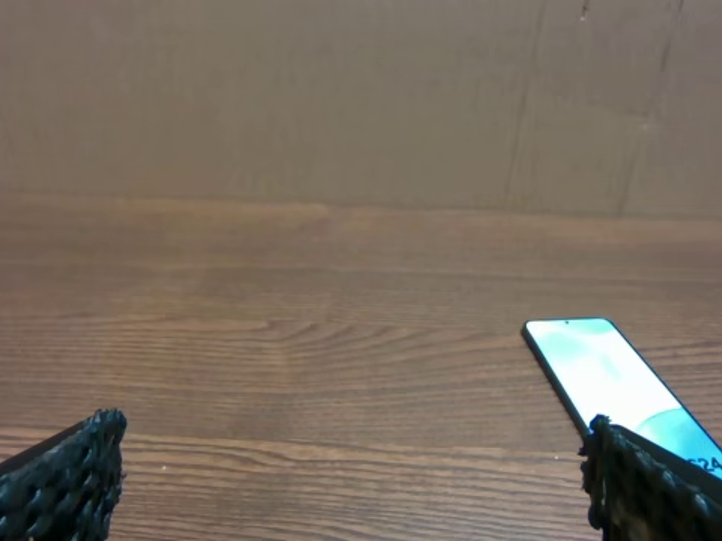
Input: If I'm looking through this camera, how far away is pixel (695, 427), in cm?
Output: 30.6
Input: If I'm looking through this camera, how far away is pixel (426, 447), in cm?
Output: 29.9
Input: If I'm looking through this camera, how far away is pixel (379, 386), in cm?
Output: 34.3
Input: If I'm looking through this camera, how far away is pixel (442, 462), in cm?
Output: 29.1
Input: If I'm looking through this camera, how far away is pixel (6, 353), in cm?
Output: 36.3
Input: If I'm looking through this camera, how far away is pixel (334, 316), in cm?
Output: 41.5
